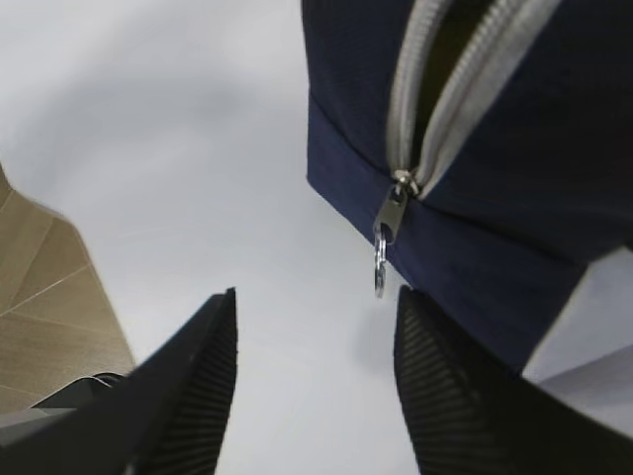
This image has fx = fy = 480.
In image terms, is the grey zipper at x=510, y=25 left of the end effector? Return JSON.
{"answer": false}
What vertical jog, in the gripper's own frame, puts the fingertips in line with the grey zipper at x=510, y=25, in inches? Return JSON. Count up as positive.
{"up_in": 2.7}
Camera-to-grey zipper at x=510, y=25 range, in inches? Return JSON.
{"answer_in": 3.2}
